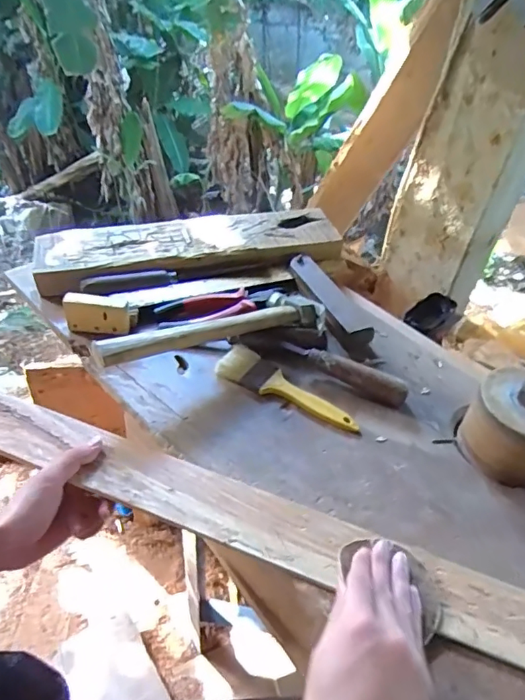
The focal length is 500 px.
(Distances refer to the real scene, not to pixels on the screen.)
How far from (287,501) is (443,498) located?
157 mm

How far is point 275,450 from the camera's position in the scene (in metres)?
0.534

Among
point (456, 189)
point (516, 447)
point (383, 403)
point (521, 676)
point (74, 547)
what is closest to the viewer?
point (521, 676)

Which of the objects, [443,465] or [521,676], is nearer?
[521,676]

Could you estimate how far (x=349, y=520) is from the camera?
0.476 metres

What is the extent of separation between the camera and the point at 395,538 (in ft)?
1.518

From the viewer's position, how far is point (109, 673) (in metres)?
0.981

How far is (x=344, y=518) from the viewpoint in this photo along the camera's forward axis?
0.479 metres

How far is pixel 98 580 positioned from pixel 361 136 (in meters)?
1.110

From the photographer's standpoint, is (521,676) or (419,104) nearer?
(521,676)

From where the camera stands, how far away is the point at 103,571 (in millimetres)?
1174

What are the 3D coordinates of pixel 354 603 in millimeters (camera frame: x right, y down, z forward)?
(68, 187, 371)

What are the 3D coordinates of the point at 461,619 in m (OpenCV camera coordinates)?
(0.162, 0.219, 0.409)

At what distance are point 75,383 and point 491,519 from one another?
867 mm

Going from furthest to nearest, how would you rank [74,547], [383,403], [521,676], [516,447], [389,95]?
1. [74,547]
2. [389,95]
3. [383,403]
4. [516,447]
5. [521,676]

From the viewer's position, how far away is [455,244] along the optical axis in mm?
836

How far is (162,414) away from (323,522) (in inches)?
8.40

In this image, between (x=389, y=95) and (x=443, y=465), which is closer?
(x=443, y=465)

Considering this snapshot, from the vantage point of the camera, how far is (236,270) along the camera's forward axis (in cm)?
74.1

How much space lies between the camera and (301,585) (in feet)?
1.416

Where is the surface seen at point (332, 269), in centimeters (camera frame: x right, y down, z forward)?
(11.3, -12.9, 81.0)

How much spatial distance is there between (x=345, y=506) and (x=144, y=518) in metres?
0.914

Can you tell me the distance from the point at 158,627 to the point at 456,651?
85.9 centimetres
